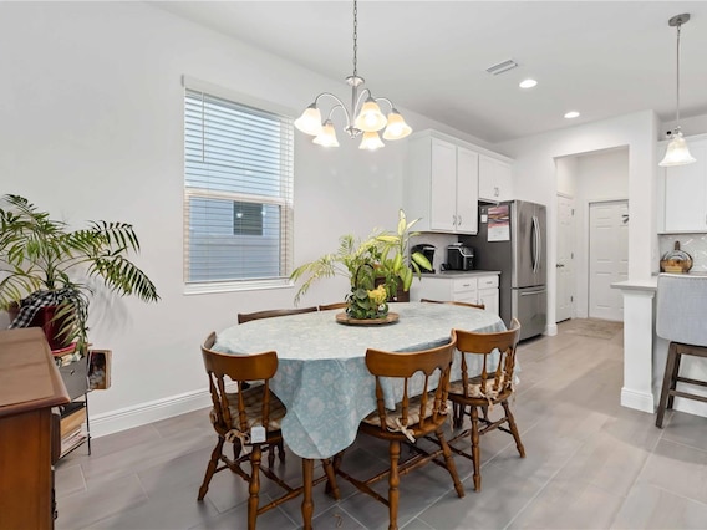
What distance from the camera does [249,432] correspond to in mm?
1587

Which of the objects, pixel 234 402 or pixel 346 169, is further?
pixel 346 169

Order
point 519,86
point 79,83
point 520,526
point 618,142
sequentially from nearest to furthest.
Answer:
point 520,526
point 79,83
point 519,86
point 618,142

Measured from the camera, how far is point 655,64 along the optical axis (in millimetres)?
3323

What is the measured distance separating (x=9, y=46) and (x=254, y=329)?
6.93 feet

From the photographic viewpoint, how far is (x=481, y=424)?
2533 millimetres

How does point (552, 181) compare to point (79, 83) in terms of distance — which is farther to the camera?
point (552, 181)

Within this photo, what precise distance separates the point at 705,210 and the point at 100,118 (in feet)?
19.4

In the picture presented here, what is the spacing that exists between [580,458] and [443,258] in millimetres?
3177

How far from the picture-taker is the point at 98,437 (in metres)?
2.52

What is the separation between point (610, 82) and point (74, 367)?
4.99 metres

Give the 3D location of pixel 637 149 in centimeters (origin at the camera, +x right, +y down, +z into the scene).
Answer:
(343, -138, 445)

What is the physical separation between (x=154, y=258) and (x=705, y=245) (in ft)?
19.4

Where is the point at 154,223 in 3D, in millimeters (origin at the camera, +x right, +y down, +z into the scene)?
(-1392, -293, 2741)

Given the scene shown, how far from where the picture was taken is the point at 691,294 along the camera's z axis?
7.51 feet

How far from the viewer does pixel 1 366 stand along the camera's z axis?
3.13ft

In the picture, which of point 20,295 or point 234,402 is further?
point 20,295

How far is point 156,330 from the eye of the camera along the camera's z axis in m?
2.77

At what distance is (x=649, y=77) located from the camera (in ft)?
11.8

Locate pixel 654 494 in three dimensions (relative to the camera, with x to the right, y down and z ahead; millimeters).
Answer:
(1469, 1121, 1800)

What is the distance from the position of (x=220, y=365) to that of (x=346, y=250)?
209cm

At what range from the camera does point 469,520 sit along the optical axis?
1671mm

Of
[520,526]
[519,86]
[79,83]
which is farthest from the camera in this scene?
[519,86]
